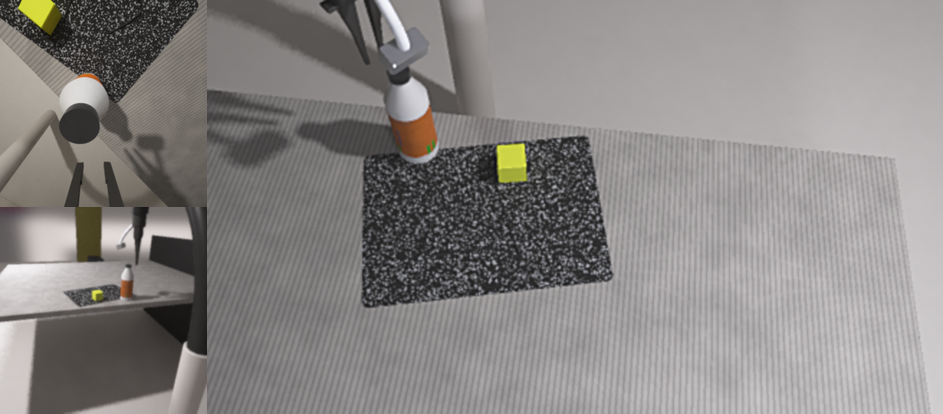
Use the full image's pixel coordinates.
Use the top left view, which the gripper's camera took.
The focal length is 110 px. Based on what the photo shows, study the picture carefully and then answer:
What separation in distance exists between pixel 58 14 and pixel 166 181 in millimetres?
553

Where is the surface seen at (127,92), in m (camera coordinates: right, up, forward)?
(0.057, 0.027, 0.260)

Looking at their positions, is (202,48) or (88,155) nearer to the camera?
(202,48)

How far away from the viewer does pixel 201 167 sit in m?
0.374

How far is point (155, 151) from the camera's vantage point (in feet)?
1.081

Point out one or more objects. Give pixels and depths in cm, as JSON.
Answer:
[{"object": "cube", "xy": [41, 13], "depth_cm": 15.8}, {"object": "bottle", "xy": [81, 114], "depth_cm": 7.4}]

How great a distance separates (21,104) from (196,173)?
110.8 centimetres

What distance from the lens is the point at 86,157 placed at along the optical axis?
1071 millimetres

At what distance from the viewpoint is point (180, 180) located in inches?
15.18

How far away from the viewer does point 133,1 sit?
0.662 feet

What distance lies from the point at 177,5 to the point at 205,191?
59.9cm

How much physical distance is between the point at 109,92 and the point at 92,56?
90mm

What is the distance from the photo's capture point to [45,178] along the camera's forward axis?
110.6 cm

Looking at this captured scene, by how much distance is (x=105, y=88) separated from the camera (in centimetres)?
25.0

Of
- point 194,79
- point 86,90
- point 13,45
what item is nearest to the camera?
point 86,90

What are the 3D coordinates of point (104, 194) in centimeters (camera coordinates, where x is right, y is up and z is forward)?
(-0.3, -110.2, 128.2)

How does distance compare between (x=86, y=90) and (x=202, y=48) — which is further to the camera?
(x=202, y=48)

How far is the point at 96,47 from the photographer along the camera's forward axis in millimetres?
219
